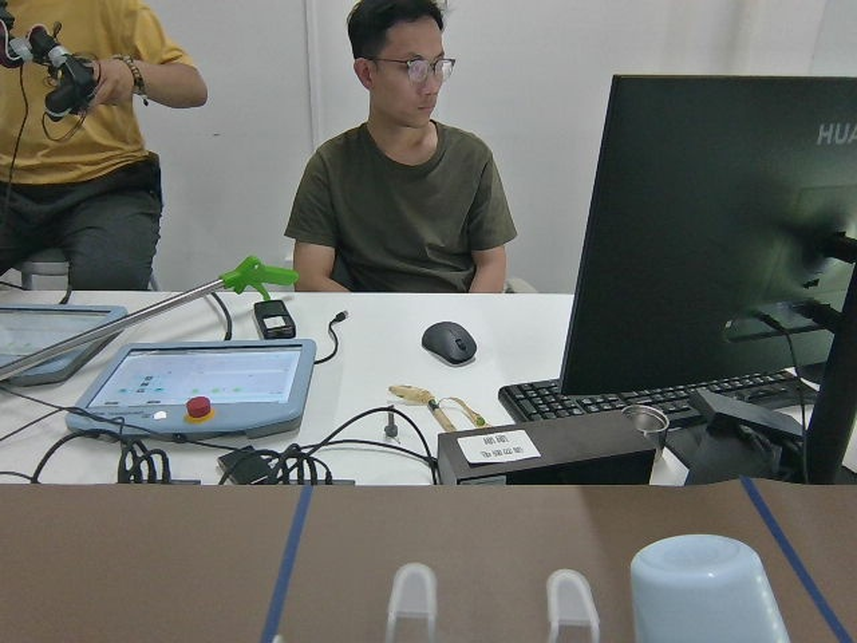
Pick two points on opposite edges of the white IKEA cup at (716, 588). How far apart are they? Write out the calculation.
True size ~ 5.8 cm
Endpoints: (632, 588), (770, 588)
Apparent size = 770 - 632 = 138 px
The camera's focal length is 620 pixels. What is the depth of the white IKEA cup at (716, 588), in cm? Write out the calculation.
Distance = focal length * true size / apparent size = 620 * 5.8 / 138 = 26.1 cm
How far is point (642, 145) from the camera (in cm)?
52.4
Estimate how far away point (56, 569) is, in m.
0.471
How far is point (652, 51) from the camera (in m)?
2.205
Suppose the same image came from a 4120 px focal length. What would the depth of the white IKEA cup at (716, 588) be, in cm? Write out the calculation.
Distance = focal length * true size / apparent size = 4120 * 5.8 / 138 = 173.2 cm
